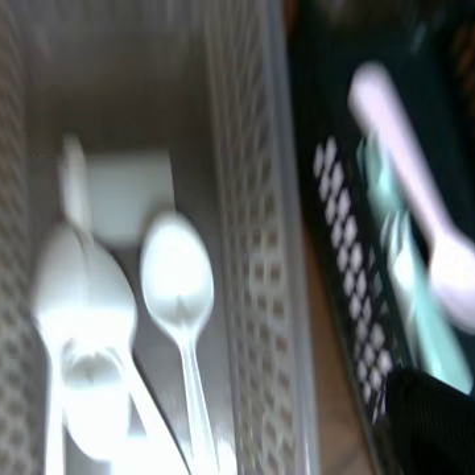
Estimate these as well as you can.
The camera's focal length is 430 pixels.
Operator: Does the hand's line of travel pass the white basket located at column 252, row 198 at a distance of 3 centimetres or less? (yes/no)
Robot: no
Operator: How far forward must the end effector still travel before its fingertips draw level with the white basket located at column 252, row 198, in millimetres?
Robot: 160
